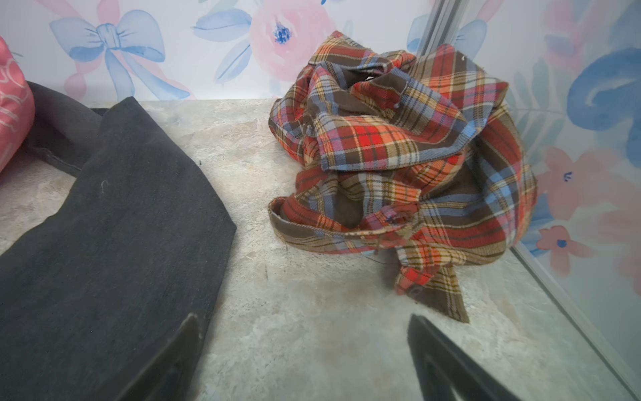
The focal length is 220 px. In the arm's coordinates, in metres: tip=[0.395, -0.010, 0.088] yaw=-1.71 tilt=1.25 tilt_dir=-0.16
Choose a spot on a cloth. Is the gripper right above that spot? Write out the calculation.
Cloth: pixel (397, 130)
Spot straight below the gripper: (295, 368)
Gap right in the picture ≈ 0.076 m
Gap up in the picture ≈ 0.131 m
Picture right, in the arm's axes = (cos(yaw), sin(yaw)) = (cos(-1.71), sin(-1.71)) = (-0.139, -0.990)
Picture up, in the arm's axes = (-sin(yaw), cos(yaw)) = (0.990, -0.139)
Move = gap right × picture right + gap up × picture up = 0.076 × (-0.139, -0.990) + 0.131 × (0.990, -0.139) = (0.119, -0.093) m
New position = tip + move = (0.395, -0.010) + (0.119, -0.093) = (0.514, -0.103) m
Distance to move = √(0.119² + (-0.093)²) = 0.151 m
Lined up (within 0.02 m)? 0.151 ≥ 0.02, so no
